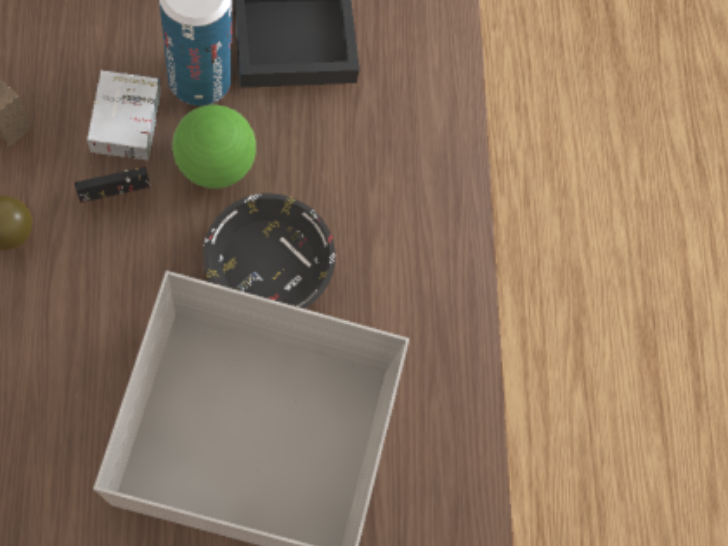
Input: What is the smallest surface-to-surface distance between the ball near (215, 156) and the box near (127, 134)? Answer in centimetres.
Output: around 2.2 cm
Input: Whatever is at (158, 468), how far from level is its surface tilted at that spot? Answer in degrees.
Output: around 0°
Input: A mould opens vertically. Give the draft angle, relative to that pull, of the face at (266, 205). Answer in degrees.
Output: around 29°
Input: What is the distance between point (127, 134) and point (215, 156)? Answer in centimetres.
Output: around 8.7 cm
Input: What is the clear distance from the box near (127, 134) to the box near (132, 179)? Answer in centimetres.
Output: around 1.7 cm
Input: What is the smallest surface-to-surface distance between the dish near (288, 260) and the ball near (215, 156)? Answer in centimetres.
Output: around 1.5 cm
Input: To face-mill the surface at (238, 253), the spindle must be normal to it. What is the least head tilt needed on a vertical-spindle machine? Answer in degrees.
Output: around 0°
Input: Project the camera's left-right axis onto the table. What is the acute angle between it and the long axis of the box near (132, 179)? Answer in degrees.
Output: around 17°
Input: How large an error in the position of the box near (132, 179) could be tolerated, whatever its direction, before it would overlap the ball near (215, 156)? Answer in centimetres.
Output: around 2.4 cm
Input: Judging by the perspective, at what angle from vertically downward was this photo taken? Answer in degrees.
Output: around 20°
